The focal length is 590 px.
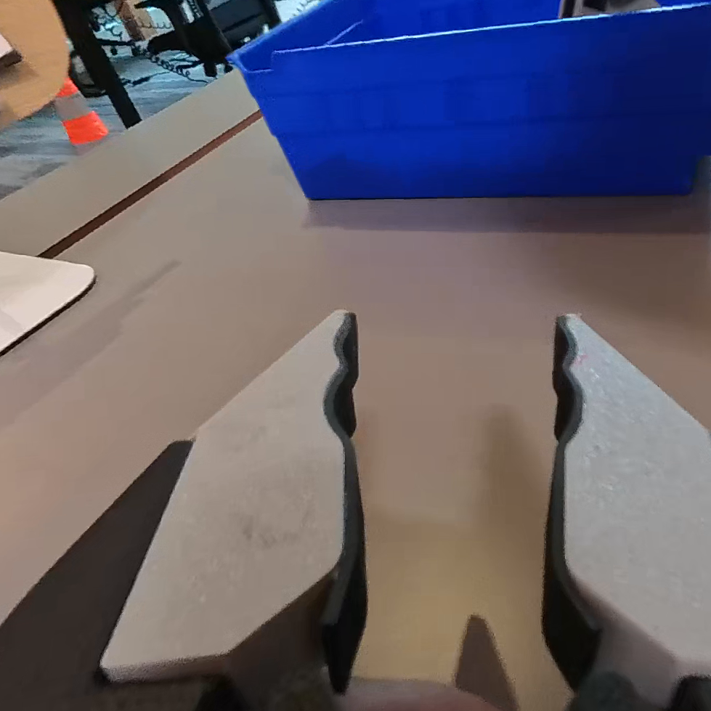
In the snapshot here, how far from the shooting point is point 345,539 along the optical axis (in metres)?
0.08

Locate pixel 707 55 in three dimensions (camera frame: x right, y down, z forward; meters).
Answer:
(0.171, -0.145, 0.260)

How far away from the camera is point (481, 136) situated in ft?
1.14

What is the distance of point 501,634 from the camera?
0.17 m

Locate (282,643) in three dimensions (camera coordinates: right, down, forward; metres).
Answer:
(-0.007, 0.033, 0.068)

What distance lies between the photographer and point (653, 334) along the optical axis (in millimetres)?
242

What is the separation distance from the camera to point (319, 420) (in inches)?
3.88

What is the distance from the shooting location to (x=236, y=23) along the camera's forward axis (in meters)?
2.98

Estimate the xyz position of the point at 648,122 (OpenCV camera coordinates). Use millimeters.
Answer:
(160, -126, 296)

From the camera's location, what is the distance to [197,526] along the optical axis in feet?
0.27

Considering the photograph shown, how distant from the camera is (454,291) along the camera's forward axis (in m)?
0.31

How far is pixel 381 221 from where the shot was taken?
1.293 feet
